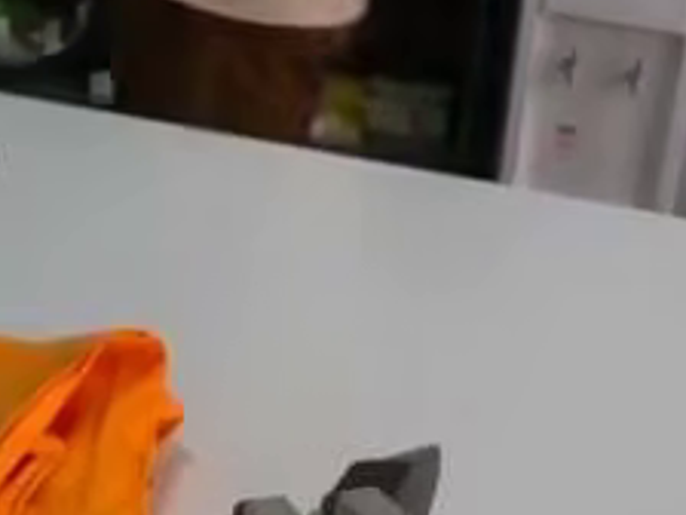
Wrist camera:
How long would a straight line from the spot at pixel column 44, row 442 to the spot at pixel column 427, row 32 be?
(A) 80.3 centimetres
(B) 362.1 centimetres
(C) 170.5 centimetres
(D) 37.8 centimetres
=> C
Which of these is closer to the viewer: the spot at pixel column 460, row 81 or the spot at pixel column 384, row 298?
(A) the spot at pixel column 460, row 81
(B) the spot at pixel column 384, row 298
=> B
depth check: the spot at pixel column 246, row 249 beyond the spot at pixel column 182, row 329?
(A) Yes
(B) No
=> A
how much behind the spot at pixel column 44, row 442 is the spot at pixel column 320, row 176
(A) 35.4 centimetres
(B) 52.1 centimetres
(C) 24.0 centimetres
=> A
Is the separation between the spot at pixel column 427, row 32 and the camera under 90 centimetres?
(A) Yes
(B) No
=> B
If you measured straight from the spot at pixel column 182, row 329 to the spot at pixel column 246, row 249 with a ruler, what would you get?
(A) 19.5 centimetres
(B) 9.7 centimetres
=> B
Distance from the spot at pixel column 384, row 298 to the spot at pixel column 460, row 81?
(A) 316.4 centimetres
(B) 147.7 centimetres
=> B
